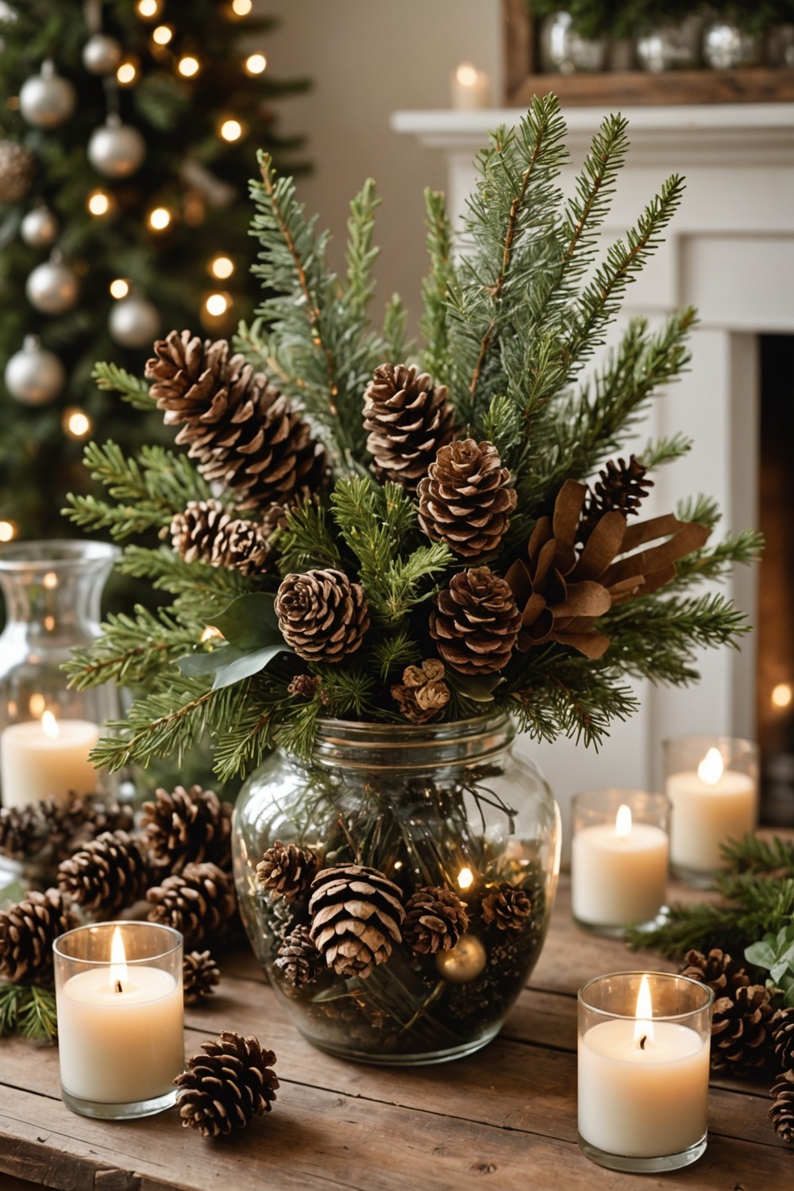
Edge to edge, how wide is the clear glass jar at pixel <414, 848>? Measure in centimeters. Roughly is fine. 19
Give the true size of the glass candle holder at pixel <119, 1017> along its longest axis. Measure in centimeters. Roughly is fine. 11
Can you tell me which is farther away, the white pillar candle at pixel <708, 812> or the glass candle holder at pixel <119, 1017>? white pillar candle
